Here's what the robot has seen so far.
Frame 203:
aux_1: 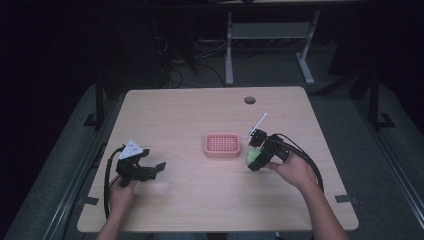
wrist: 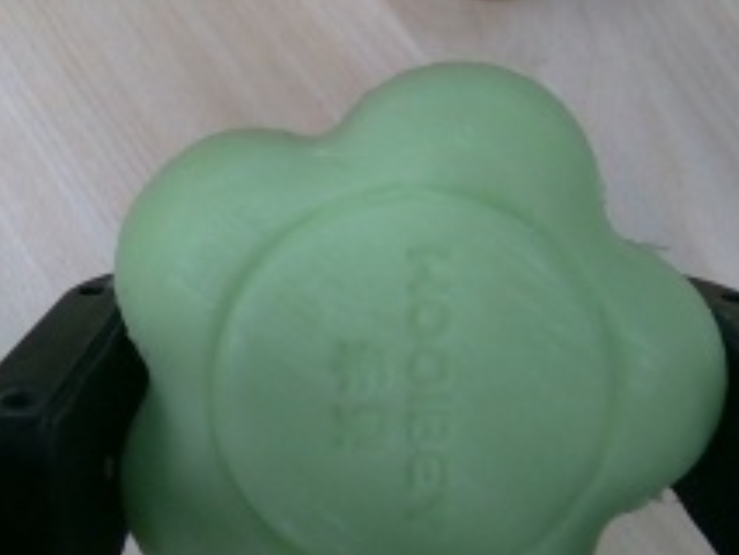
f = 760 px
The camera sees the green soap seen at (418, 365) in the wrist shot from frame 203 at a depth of 7 cm.
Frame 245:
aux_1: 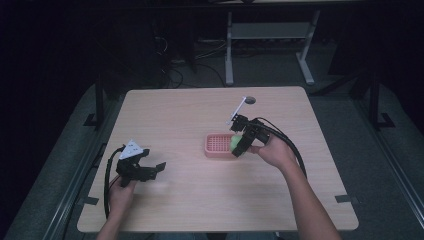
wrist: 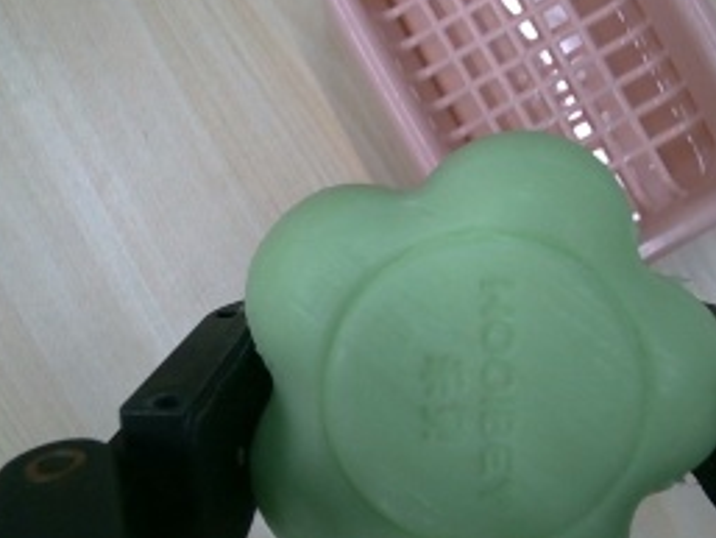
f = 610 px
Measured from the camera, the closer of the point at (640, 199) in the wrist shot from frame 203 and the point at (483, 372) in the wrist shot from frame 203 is the point at (483, 372) in the wrist shot from frame 203.
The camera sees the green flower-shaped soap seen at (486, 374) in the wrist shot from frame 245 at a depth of 7 cm.
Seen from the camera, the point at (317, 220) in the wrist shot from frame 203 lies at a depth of 7 cm.
